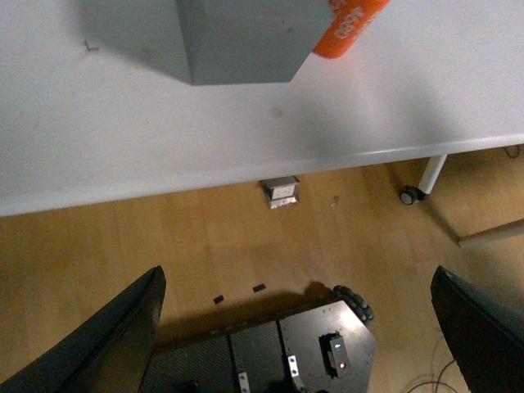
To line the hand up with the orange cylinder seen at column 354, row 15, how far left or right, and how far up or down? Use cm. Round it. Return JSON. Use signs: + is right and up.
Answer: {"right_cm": 7, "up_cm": 7}
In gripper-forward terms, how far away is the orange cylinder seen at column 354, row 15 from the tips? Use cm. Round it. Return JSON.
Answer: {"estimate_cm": 23}
